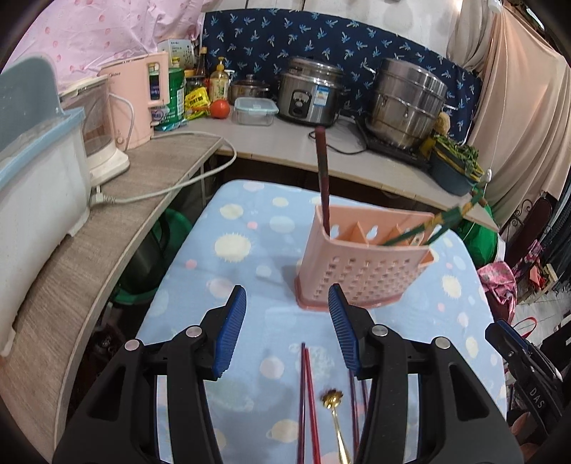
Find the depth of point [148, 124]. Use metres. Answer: 0.454 metres
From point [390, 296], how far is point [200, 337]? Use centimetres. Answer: 31.6 centimetres
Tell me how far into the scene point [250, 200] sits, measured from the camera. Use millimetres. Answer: 465 millimetres
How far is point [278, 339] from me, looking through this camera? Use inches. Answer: 10.5 inches
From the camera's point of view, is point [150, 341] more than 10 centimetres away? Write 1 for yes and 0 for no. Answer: 1
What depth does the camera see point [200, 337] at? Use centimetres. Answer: 7.2 centimetres
